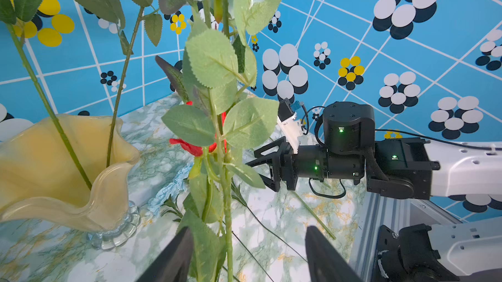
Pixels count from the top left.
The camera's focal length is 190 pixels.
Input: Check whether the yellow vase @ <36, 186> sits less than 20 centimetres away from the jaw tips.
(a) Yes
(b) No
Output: (b)
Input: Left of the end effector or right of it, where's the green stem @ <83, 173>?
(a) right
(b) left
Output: (b)
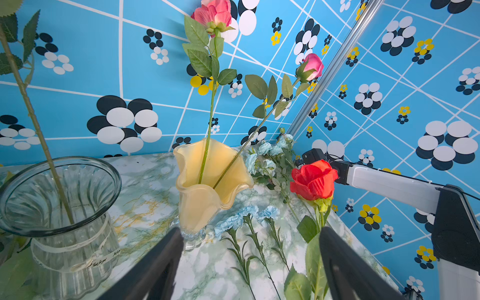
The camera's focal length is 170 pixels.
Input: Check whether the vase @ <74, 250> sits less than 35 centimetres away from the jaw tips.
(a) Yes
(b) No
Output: (a)
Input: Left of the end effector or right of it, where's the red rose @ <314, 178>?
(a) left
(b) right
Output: (b)
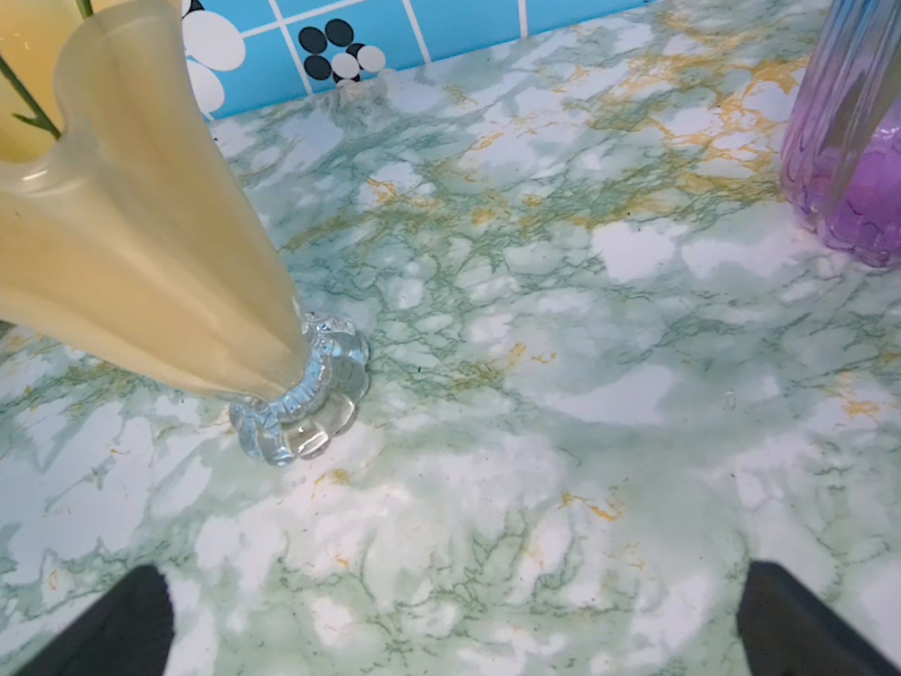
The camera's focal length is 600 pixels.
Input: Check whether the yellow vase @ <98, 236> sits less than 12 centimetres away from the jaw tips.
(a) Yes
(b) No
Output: (b)
